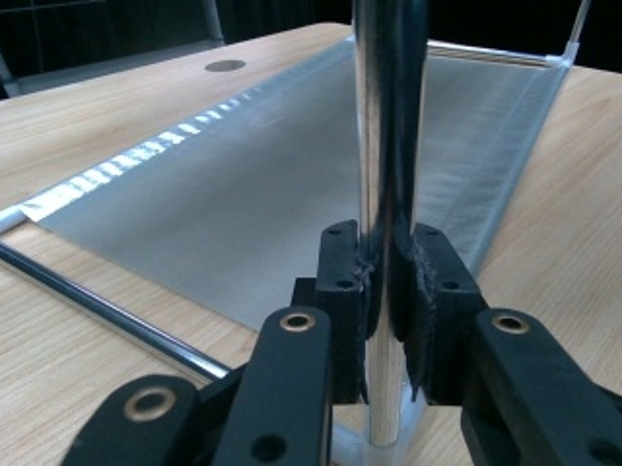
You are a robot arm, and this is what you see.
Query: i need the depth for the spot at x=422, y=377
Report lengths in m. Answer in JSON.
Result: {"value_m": 0.080}
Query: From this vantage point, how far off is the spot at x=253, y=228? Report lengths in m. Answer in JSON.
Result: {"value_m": 0.254}
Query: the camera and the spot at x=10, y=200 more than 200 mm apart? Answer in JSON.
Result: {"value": true}
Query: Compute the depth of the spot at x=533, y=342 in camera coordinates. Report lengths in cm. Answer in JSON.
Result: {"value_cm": 6.3}
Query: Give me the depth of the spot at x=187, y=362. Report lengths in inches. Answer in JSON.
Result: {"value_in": 7.1}
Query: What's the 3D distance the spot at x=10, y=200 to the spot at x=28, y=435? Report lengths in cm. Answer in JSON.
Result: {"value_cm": 20.4}
